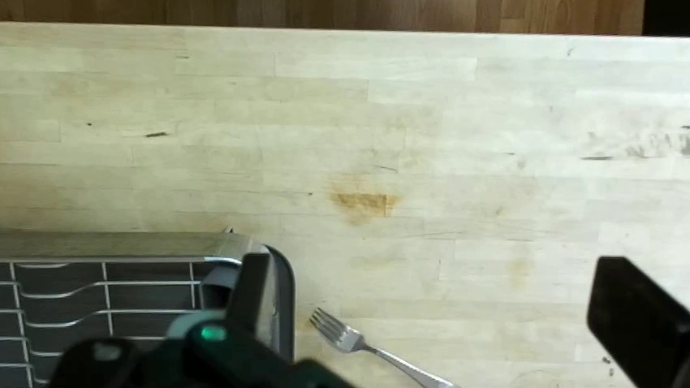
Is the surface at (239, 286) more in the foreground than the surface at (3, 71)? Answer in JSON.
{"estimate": true}
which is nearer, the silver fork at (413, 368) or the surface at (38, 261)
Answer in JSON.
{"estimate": "surface at (38, 261)"}
